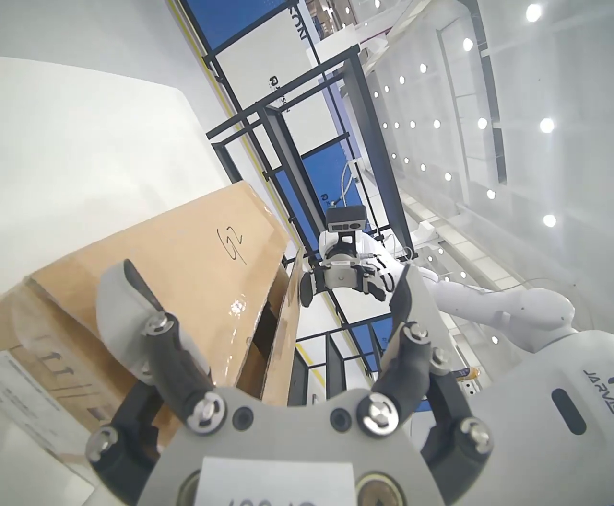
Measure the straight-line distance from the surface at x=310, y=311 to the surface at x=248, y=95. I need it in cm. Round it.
263 centimetres.
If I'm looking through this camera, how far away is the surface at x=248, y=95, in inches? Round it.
101 inches.
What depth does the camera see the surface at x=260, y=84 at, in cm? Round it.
248 centimetres.
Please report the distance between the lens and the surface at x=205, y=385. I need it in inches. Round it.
3 inches.
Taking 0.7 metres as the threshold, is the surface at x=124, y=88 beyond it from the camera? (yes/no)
No.
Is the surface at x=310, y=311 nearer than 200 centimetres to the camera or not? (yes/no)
No.
